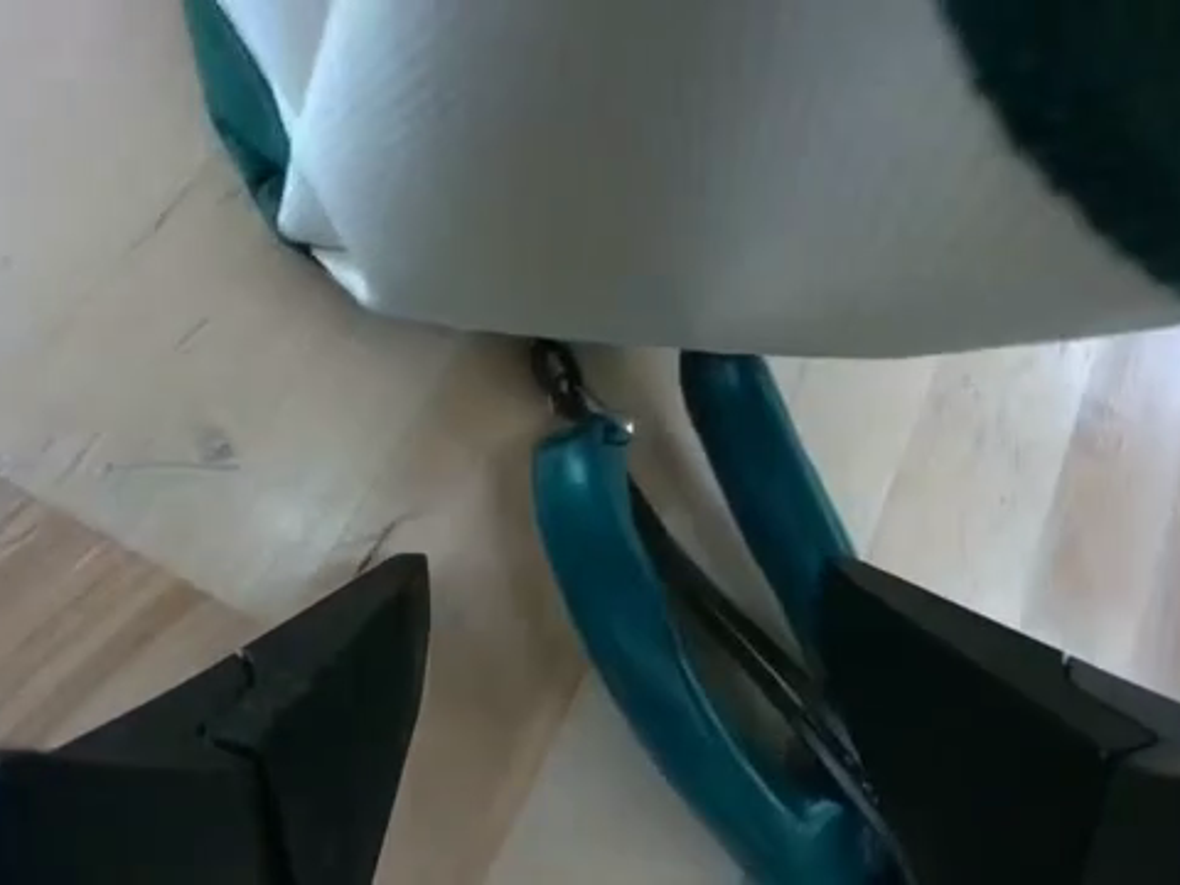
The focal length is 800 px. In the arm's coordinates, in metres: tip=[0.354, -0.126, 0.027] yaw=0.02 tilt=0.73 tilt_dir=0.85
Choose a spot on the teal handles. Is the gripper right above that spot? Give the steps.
Teal handles: pixel (608, 591)
Spot straight below the gripper: (619, 588)
Offset right in the picture ≈ -0.001 m
Offset up in the picture ≈ 0.000 m
Picture right, in the arm's axes = (cos(yaw), sin(yaw)) = (cos(0.02), sin(0.02)) = (1.000, 0.020)
Picture up, in the arm's axes = (-sin(yaw), cos(yaw)) = (-0.020, 1.000)
Move = offset right × picture right + offset up × picture up = -0.001 × (1.000, 0.020) + 0.000 × (-0.020, 1.000) = (-0.001, 0.000) m
Goal = tip + move = (0.354, -0.126) + (-0.001, 0.000) = (0.353, -0.126) m
Length of the move = √((-0.001)² + 0.000²) = 0.001 m
Lined up (within 0.02 m)? 0.001 < 0.02, so yes
